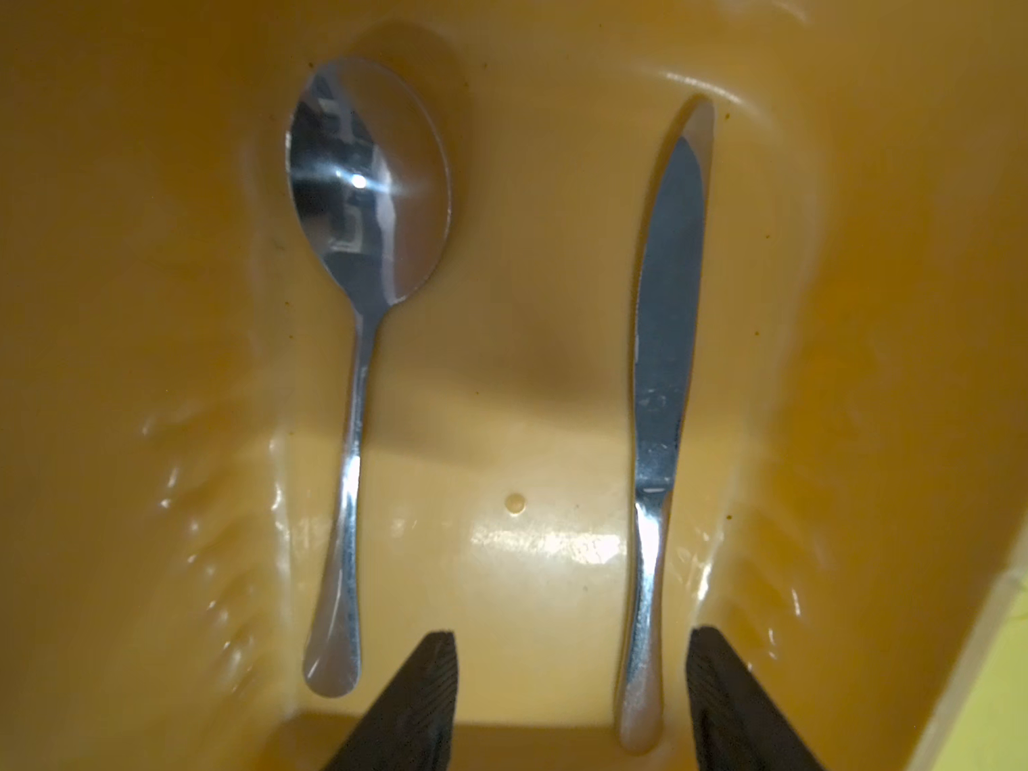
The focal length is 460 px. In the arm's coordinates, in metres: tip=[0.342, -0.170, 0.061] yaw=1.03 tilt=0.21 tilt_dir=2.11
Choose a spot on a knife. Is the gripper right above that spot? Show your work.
Knife: pixel (661, 393)
Where the gripper would land: (542, 533)
Offset right in the picture ≈ 0.034 m
Offset up in the picture ≈ 0.041 m
Picture right, in the arm's axes = (cos(yaw), sin(yaw)) = (cos(1.03), sin(1.03)) = (0.515, 0.857)
Picture up, in the arm's axes = (-sin(yaw), cos(yaw)) = (-0.857, 0.515)
Move = offset right × picture right + offset up × picture up = 0.034 × (0.515, 0.857) + 0.041 × (-0.857, 0.515) = (-0.018, 0.050) m
Target = tip + move = (0.342, -0.170) + (-0.018, 0.050) = (0.324, -0.120) m
Length of the move = √((-0.018)² + 0.050²) = 0.053 m
Lined up (within 0.02 m)? 0.053 ≥ 0.02, so no
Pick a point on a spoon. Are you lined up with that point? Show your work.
Spoon: pixel (363, 281)
Where the gripper would land: (542, 533)
Offset right in the picture ≈ -0.042 m
Offset up in the picture ≈ 0.070 m
Picture right, in the arm's axes = (cos(yaw), sin(yaw)) = (cos(1.03), sin(1.03)) = (0.515, 0.857)
Picture up, in the arm's axes = (-sin(yaw), cos(yaw)) = (-0.857, 0.515)
Move = offset right × picture right + offset up × picture up = -0.042 × (0.515, 0.857) + 0.070 × (-0.857, 0.515) = (-0.082, 0.000) m
Target = tip + move = (0.342, -0.170) + (-0.082, 0.000) = (0.260, -0.170) m
Length of the move = √((-0.082)² + 0.000²) = 0.082 m
Lined up (within 0.02 m)? 0.082 ≥ 0.02, so no
